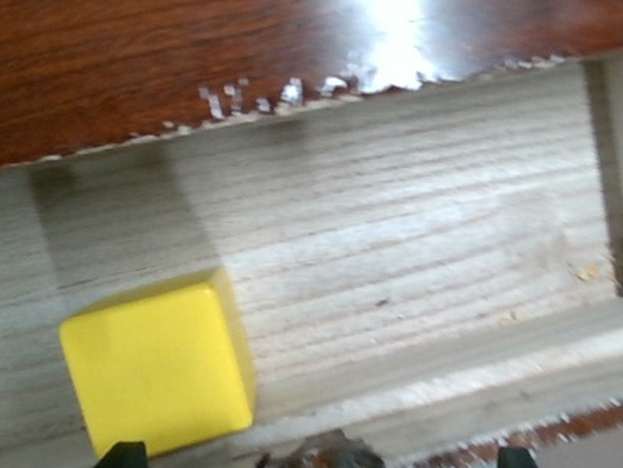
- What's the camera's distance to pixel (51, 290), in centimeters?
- 23 cm
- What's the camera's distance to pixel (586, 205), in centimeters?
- 24 cm
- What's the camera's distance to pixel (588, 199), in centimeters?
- 24 cm
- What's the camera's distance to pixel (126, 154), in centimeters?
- 23 cm
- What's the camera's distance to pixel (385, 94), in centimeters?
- 15 cm
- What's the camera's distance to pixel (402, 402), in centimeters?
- 20 cm
